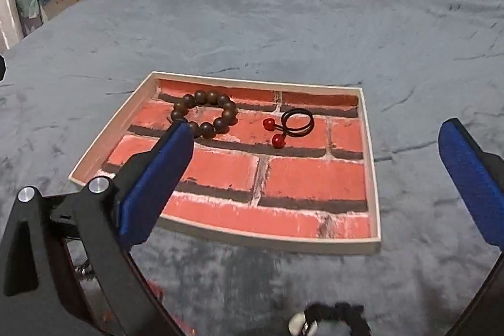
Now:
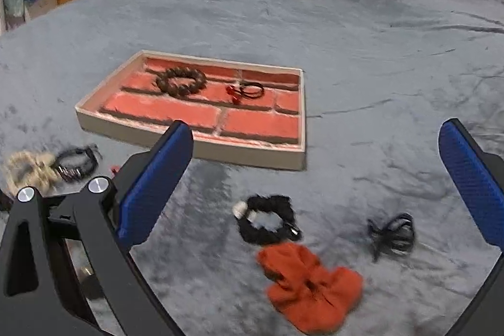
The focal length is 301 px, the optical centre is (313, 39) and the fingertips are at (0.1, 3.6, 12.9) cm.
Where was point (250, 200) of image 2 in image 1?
[308, 311]
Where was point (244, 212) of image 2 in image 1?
[302, 326]
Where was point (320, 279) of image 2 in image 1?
out of view
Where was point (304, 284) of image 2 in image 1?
out of view
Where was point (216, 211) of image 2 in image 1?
[265, 326]
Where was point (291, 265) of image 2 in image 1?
out of view
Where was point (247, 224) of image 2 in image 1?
out of view
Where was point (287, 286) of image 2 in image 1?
out of view
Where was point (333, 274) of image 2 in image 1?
out of view
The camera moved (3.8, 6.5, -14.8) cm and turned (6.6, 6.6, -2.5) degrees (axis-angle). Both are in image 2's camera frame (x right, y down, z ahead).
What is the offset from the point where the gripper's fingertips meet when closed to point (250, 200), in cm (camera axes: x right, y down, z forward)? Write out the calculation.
In image 1: (308, 311)
Lens distortion: too large to triangulate
Depth ≈ 28.6 cm
Right of the camera ≈ -6.8 cm
Down from the camera ≈ 17.5 cm
From the fingertips = (right, down, depth) − fingertips = (-6.8, 17.5, 28.6) − (0.1, 3.6, 12.9) = (-6.9, 13.9, 15.7) cm
Between the fingers? no
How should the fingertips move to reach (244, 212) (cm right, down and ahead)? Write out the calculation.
In image 1: (302, 326)
Lens distortion: too large to triangulate
Depth ≈ 27.3 cm
Right of the camera ≈ -7.2 cm
Down from the camera ≈ 18.3 cm
From the fingertips = (right, down, depth) − fingertips = (-7.2, 18.3, 27.3) − (0.1, 3.6, 12.9) = (-7.3, 14.7, 14.4) cm
Between the fingers? no
